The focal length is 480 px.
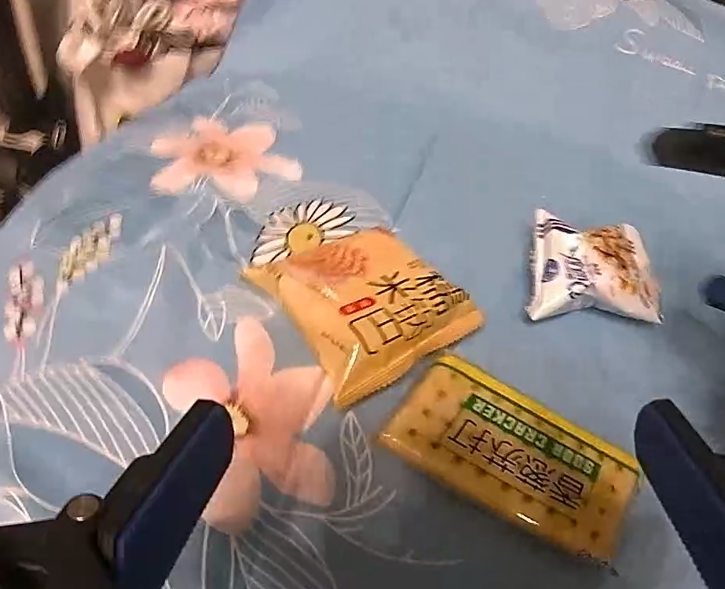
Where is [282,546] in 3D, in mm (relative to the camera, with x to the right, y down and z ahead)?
(-30, 87, 150)

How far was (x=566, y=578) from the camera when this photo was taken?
14.7cm

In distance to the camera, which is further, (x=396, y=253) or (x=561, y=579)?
(x=396, y=253)

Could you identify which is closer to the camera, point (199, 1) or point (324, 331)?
point (324, 331)

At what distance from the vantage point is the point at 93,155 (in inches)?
12.01

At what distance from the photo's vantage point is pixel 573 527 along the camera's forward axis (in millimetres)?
150

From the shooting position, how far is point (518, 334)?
23.5 cm

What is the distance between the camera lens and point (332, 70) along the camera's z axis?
42.5cm

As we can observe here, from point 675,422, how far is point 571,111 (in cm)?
39.4

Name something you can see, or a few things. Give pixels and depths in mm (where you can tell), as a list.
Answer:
- green band [532,436]
- light blue flowered cloth [455,84]: 416 mm
- orange-yellow packet [368,304]: 199 mm

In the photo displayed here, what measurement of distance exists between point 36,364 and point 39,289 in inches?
1.85

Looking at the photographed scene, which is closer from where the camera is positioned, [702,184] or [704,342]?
[704,342]

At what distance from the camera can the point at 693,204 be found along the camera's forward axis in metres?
0.369

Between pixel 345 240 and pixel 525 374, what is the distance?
0.353 ft

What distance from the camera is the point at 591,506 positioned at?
0.510 feet

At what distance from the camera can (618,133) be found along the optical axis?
1.294 ft

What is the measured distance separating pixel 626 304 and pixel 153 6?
1.729ft

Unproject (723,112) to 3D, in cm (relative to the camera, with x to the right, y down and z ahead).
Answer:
(36.9, -18.8, 37.0)
